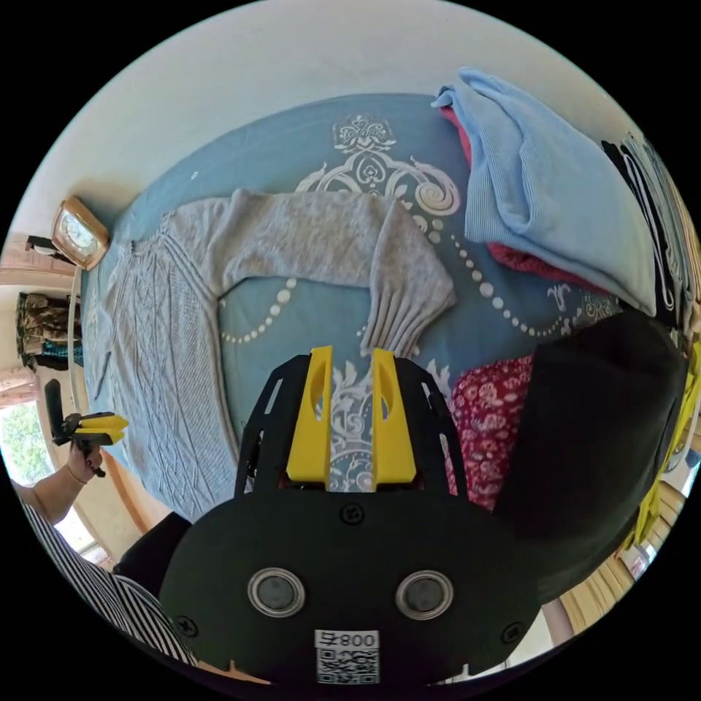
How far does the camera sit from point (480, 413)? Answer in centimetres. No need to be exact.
~12 cm
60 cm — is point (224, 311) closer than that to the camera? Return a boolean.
True
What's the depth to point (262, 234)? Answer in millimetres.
~223 mm
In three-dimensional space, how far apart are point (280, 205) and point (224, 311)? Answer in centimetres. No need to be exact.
~16 cm
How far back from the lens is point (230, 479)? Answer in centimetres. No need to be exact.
~25 cm
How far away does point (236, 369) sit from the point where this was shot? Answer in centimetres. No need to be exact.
~24 cm
